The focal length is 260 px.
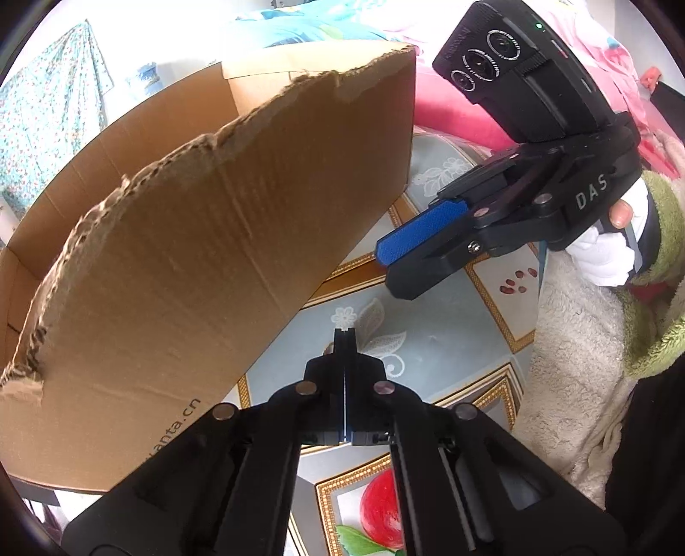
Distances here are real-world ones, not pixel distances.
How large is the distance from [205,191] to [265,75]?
0.660 feet

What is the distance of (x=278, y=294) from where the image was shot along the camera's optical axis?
12.0 cm

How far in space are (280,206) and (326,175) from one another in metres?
0.027

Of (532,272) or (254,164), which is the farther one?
(532,272)

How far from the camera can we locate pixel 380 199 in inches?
6.54

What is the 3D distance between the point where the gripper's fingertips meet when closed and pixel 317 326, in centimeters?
1.8

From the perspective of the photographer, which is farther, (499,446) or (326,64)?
(326,64)

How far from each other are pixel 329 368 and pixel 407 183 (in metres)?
0.157

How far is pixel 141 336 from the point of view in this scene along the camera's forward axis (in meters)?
0.062

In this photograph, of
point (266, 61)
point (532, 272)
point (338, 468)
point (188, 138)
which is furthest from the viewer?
point (188, 138)

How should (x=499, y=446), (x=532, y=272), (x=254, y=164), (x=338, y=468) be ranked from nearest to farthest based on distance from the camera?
(x=499, y=446) → (x=254, y=164) → (x=338, y=468) → (x=532, y=272)

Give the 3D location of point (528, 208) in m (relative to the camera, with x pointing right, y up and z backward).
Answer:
(0.064, 0.022, -0.073)

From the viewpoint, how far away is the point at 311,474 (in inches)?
3.75

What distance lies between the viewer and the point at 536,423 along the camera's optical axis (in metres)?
0.092

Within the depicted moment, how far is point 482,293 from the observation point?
140mm

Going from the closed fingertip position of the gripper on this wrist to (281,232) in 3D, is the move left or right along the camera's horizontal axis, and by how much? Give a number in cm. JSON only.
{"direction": "left", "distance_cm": 2.4}

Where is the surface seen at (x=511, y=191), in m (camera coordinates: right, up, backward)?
(0.066, 0.032, -0.085)

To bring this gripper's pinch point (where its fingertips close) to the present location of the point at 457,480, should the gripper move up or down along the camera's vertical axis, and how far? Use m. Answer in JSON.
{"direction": "down", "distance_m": 0.020}

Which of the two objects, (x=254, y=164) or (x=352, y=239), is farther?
(x=352, y=239)

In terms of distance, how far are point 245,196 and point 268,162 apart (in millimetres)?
13

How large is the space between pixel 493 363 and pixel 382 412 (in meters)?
0.078

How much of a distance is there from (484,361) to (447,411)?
0.207 ft

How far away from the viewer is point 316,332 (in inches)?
5.42

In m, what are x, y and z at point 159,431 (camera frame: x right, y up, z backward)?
(-0.085, -0.073, -0.081)

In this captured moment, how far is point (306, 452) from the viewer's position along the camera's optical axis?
102 mm

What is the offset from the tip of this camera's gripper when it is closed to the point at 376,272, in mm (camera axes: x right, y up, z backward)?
(20, 35, -26)

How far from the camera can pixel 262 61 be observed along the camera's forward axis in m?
0.169
